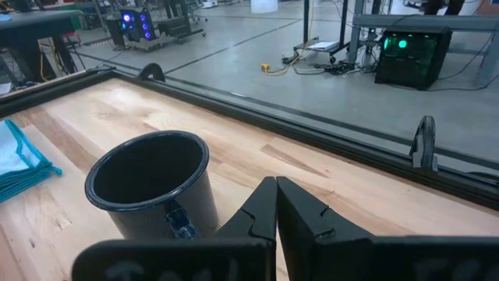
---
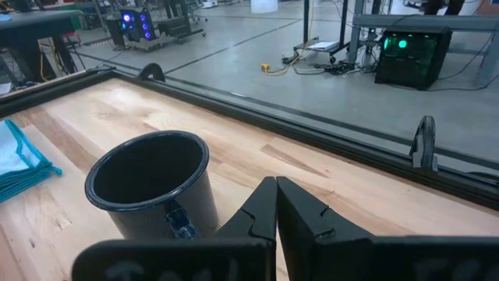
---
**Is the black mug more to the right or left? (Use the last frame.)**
left

